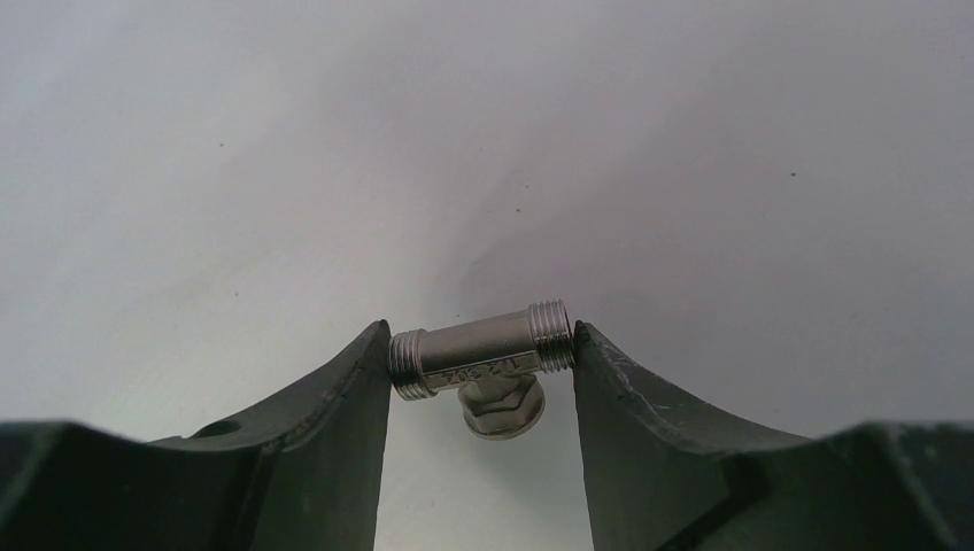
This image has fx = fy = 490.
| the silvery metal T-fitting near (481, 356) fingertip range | 16 millimetres |
